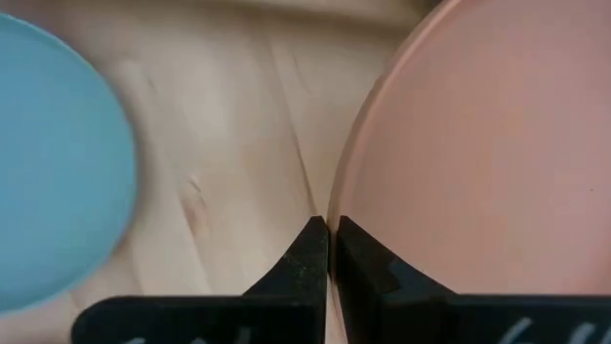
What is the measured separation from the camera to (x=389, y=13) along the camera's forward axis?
0.228 meters

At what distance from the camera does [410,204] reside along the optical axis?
0.390 ft

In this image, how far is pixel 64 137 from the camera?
0.211m

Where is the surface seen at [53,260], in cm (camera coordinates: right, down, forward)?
(-17.4, 6.1, 21.4)

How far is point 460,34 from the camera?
0.113 meters

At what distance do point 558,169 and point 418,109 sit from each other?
0.244 ft

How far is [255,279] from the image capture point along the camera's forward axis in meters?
0.236

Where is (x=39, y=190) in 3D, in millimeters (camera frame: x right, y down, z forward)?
(-180, 12, 211)

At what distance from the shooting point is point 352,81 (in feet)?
0.795

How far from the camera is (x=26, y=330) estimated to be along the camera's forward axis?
0.700 feet

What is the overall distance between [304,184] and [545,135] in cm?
15.1

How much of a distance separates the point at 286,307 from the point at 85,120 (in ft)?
0.773

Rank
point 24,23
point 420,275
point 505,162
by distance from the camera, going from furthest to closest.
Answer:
point 24,23 > point 505,162 > point 420,275

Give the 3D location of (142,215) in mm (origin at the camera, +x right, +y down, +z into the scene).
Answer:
(-116, 31, 223)

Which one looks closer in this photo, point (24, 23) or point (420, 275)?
point (420, 275)

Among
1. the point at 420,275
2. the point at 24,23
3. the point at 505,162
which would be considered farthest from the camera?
the point at 24,23

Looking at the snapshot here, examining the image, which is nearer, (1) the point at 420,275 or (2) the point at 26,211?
(1) the point at 420,275

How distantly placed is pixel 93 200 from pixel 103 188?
1.1 centimetres

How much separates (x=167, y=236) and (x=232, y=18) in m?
0.165

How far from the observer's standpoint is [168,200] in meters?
0.225

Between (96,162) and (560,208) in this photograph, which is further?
(96,162)

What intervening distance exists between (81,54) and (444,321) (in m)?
0.263

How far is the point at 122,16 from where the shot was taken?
21.6cm
